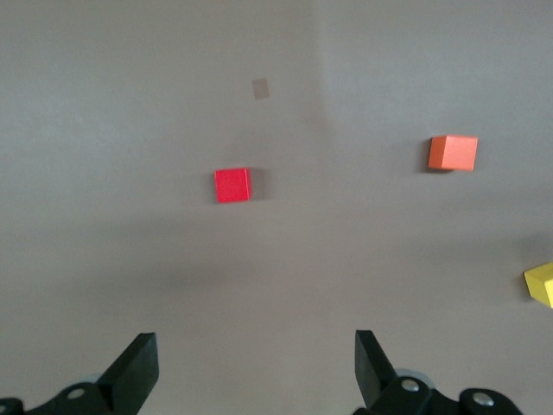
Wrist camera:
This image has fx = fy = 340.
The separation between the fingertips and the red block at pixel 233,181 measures 0.36 metres.
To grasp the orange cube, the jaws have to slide right.
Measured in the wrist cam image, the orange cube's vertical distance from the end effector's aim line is 0.12 metres up.
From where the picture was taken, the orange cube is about 0.49 metres away.
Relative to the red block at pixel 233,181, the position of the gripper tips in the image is lower.
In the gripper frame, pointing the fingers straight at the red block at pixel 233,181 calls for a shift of 0.06 metres left and 0.08 metres up.
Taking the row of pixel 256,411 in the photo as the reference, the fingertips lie above it.
